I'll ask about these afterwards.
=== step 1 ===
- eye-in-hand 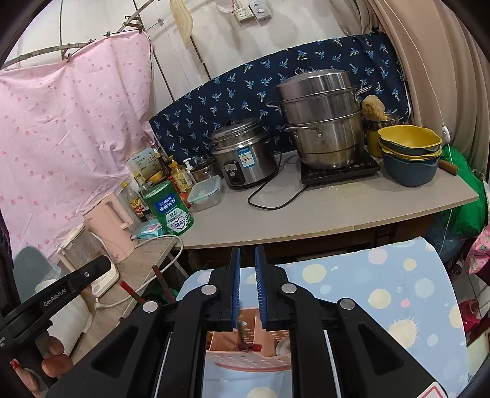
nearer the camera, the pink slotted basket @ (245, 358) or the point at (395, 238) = pink slotted basket @ (245, 358)
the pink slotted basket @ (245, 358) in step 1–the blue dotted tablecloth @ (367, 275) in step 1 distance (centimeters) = 28.9
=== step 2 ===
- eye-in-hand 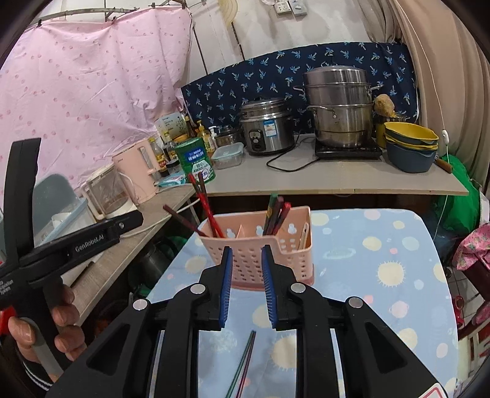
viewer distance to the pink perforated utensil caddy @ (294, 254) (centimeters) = 28.4
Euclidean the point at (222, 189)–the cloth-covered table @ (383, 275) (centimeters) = 58.3
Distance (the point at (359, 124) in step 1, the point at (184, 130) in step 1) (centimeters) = 92.1
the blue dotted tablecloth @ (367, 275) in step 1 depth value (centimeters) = 31.6
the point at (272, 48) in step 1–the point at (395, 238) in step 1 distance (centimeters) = 104.5
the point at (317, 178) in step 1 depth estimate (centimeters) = 58.9
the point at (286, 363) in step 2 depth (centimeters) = 21.4
